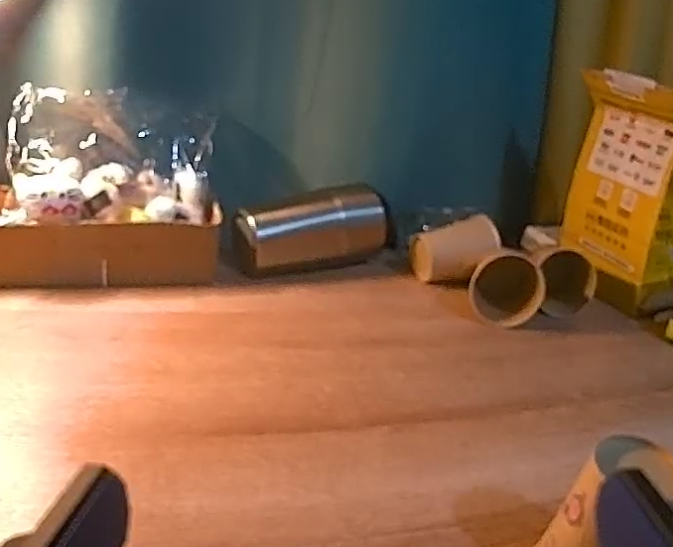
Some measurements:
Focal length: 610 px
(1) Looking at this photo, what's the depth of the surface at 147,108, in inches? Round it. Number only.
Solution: 24
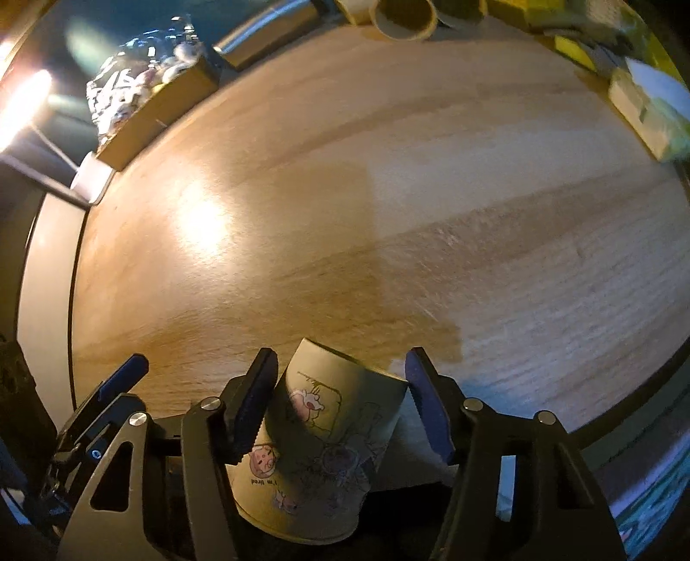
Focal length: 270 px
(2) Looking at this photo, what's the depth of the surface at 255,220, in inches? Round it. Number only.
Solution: 8
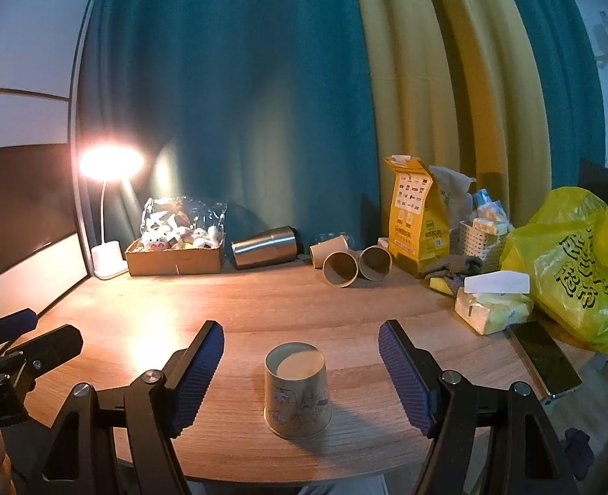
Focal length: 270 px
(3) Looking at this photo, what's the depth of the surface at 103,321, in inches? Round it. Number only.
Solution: 15
